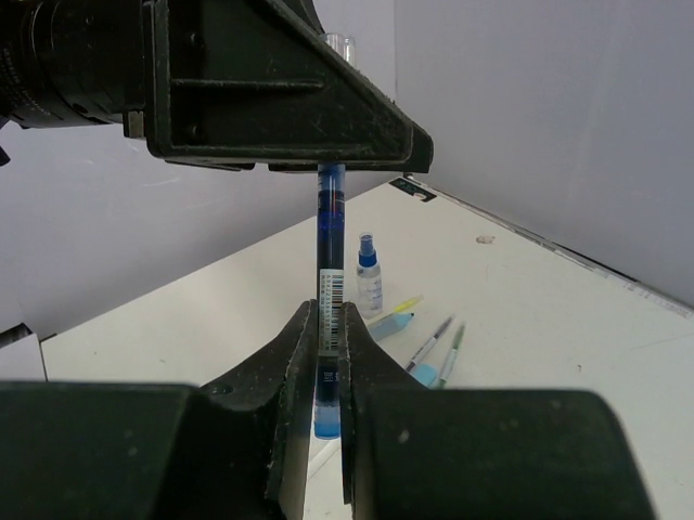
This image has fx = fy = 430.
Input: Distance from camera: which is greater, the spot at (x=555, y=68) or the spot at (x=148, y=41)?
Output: the spot at (x=555, y=68)
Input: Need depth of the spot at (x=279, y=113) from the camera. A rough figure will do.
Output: approx. 143 mm
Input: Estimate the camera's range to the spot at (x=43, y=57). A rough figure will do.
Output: approx. 174 mm
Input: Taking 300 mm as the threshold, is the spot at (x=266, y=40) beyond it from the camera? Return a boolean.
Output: false
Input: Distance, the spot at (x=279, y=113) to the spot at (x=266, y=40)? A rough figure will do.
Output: approx. 23 mm
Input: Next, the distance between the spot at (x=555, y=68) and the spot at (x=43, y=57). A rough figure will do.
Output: approx. 607 mm
